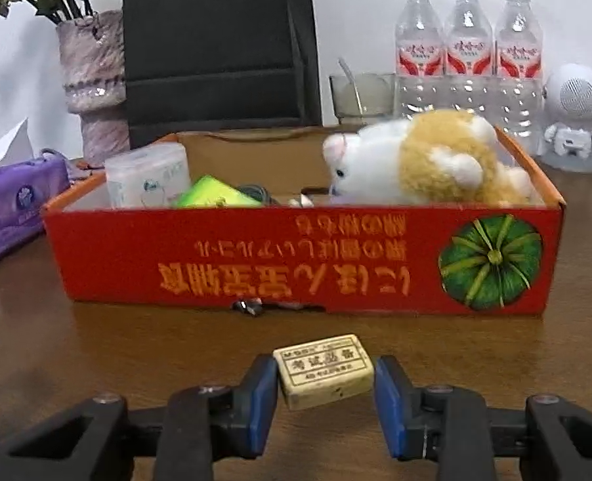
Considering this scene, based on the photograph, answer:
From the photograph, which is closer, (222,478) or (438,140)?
(222,478)

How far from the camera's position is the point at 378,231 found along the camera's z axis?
257mm

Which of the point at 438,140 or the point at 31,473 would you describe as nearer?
the point at 31,473

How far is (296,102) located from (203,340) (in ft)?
1.25

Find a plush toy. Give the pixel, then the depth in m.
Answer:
(430, 167), 0.263 m

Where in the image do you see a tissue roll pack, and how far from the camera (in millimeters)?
(146, 174), 352 millimeters

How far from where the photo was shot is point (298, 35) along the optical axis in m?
0.57

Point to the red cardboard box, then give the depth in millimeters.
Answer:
[296,256], 273 millimeters

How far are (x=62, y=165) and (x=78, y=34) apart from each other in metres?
0.27

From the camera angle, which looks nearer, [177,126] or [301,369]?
[301,369]

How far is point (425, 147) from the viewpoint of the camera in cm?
26.5

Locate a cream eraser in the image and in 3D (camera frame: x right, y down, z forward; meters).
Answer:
(324, 373), at (0.008, 0.037, 0.133)

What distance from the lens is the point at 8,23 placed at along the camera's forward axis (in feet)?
2.67

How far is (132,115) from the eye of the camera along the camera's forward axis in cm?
64.7

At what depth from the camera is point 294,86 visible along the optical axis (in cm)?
56.9

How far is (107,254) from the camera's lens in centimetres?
30.3

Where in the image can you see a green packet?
(211, 194)

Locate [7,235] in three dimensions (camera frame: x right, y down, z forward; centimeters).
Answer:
(-28.6, -0.6, 42.4)

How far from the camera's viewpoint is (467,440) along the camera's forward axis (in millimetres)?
73

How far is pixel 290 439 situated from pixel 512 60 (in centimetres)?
51.8

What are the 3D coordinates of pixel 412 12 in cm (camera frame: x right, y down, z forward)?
(14.4, -29.2, 56.0)

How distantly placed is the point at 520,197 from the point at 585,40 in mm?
411
